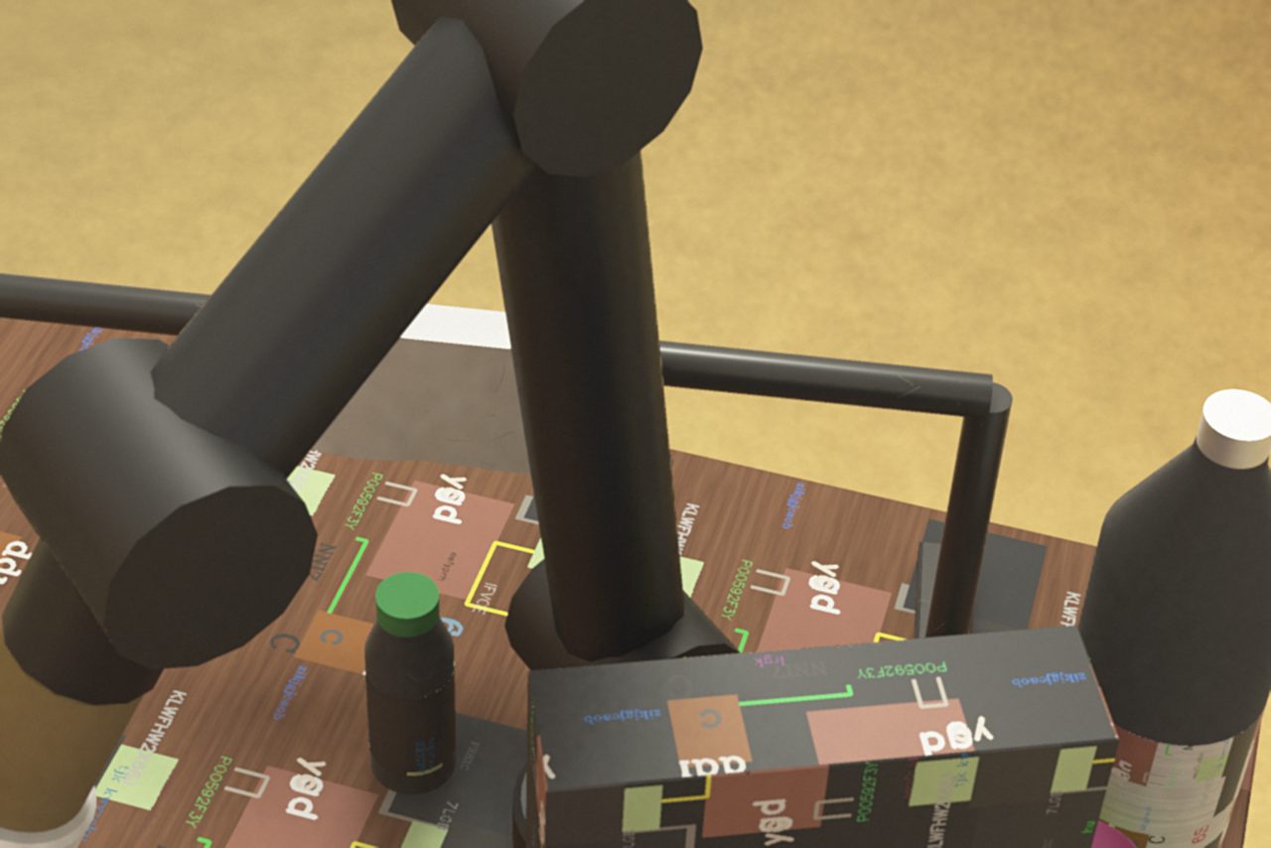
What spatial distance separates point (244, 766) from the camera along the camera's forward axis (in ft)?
4.143

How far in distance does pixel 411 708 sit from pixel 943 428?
1429 mm

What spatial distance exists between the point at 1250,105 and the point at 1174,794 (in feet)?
6.631

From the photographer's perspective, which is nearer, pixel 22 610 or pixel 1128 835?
pixel 22 610

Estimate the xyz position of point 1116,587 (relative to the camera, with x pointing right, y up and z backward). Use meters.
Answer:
(0.203, -0.069, -1.061)

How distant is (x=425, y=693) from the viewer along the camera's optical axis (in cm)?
120.4

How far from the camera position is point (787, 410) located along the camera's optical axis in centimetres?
257.8

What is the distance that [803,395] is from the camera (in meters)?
1.196

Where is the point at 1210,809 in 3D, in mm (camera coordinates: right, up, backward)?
(259, -174, -1133)

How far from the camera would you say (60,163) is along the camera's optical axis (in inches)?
111.51

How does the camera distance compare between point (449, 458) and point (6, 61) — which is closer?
point (449, 458)

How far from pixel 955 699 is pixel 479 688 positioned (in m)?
0.439

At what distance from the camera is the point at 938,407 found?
46.90 inches

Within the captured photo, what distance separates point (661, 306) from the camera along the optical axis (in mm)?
2691

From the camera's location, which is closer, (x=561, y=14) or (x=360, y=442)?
(x=561, y=14)

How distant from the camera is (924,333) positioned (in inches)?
105.30

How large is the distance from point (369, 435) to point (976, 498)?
299mm
